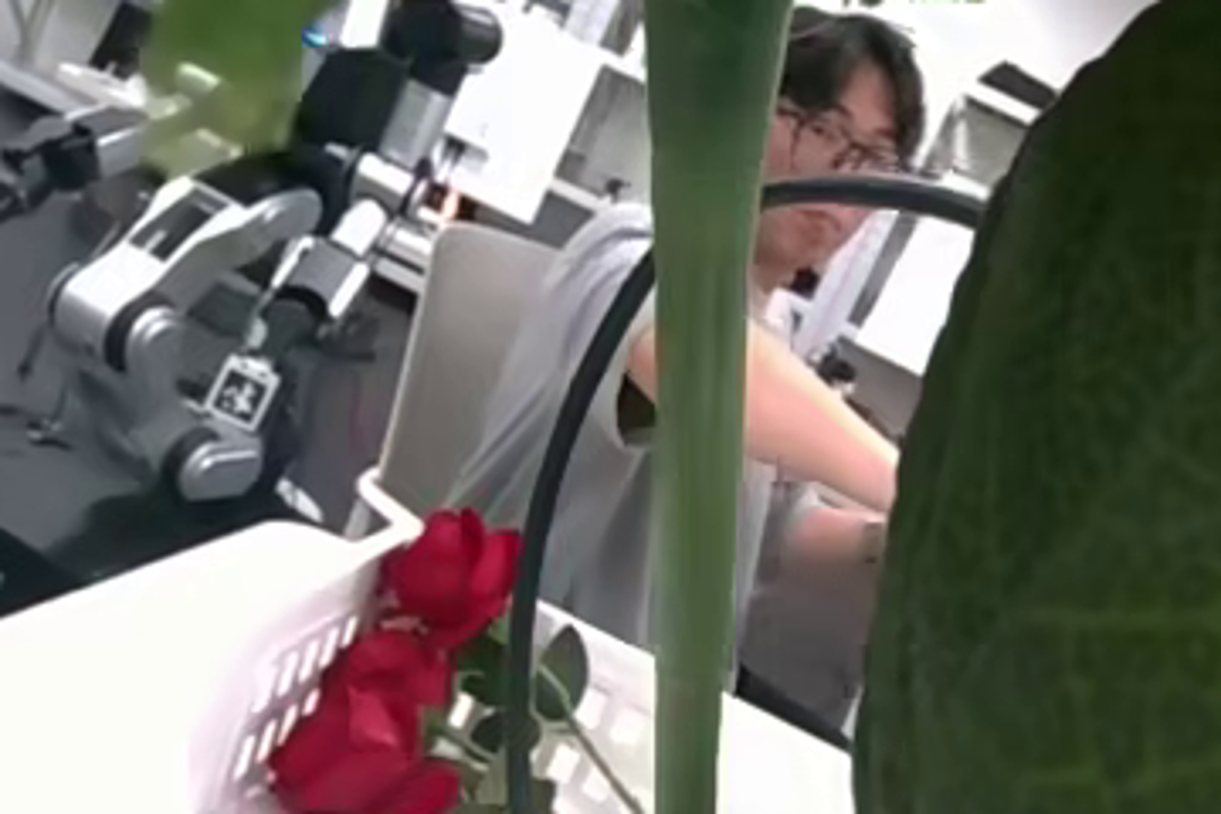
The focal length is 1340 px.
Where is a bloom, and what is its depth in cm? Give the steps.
Pixel: (456, 574)
Opposite edges: (414, 616), (500, 530)
Size in pixels = sqrt((500 - 414)**2 + (616 - 530)**2) = 122 px
Physical size ~ 7.0 cm
Depth = focal length * physical size / size in pixels = 1340 * 7.0 / 122 = 76.9 cm
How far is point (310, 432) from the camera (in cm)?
264.9
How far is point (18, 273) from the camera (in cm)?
380.3
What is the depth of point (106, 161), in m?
2.140
